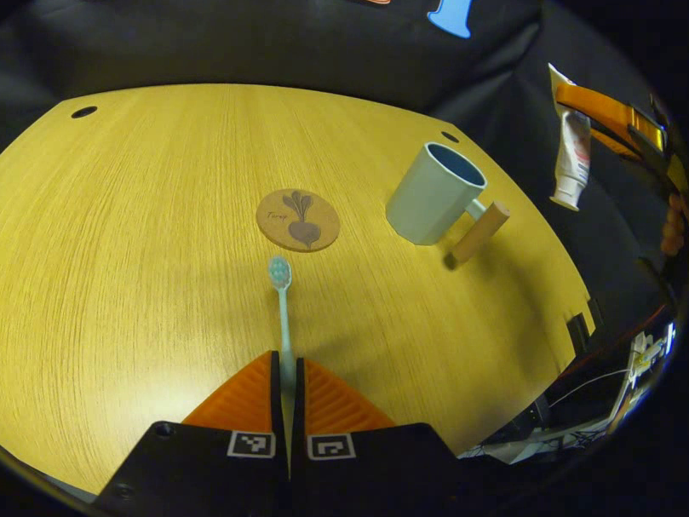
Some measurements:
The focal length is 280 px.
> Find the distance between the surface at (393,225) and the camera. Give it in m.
approx. 0.29m
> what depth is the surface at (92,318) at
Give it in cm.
approx. 13cm
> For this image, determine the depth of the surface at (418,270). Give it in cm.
approx. 26cm
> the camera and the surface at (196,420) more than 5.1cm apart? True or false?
true
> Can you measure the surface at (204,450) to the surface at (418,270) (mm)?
approx. 243mm
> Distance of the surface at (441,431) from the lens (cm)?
approx. 17cm
